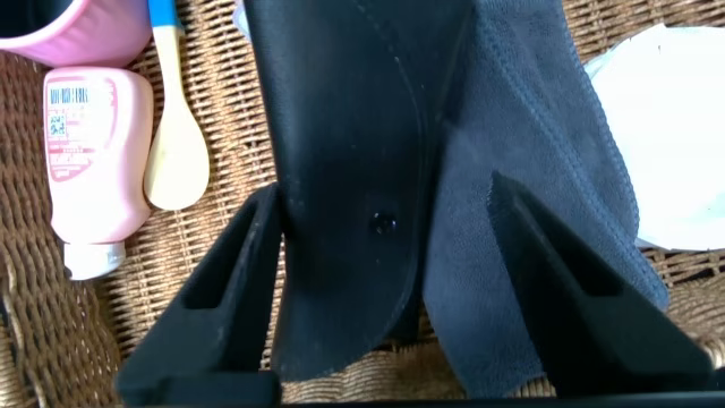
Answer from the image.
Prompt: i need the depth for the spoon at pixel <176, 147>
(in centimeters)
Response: I'd say 20.8 centimeters.

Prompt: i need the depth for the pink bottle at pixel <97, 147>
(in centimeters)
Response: I'd say 18.9 centimeters.

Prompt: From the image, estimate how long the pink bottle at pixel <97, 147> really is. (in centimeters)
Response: About 10.5 centimeters, I think.

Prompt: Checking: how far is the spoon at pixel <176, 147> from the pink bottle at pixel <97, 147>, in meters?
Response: It's about 0.037 meters.

